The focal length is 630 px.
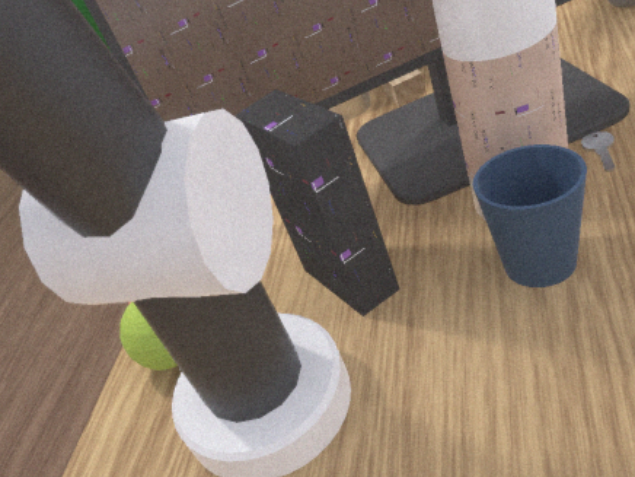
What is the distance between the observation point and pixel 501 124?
482 mm

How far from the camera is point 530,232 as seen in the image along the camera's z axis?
1.456ft

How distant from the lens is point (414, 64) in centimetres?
60.7

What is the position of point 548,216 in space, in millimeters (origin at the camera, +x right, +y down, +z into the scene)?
(147, -13, 433)

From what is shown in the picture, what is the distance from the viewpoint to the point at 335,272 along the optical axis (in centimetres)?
50.5

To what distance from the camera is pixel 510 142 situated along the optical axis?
0.491 m

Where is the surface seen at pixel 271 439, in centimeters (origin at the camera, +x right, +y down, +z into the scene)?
(-3.0, 13.1, 40.8)

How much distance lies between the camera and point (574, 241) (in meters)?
0.463

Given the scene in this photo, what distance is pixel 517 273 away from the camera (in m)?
0.484

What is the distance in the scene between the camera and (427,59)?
0.607m

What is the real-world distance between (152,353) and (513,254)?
0.932 ft

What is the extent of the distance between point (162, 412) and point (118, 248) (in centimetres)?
23.2

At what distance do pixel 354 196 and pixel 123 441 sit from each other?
0.876ft

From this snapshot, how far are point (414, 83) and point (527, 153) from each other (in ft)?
0.950

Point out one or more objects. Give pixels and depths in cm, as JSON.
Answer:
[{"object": "box", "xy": [322, 197], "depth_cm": 44.4}, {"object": "monitor", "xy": [331, 13], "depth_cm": 56.0}, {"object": "cup", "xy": [535, 229], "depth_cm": 44.1}]
